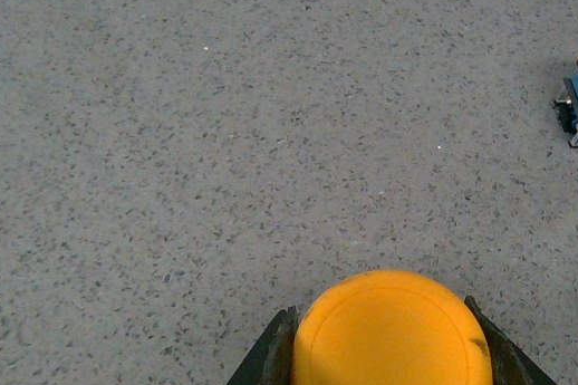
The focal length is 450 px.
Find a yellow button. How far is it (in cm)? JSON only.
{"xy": [392, 373], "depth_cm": 8.0}
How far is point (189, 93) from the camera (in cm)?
22.3
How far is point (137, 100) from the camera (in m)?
0.22
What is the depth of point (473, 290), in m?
0.17
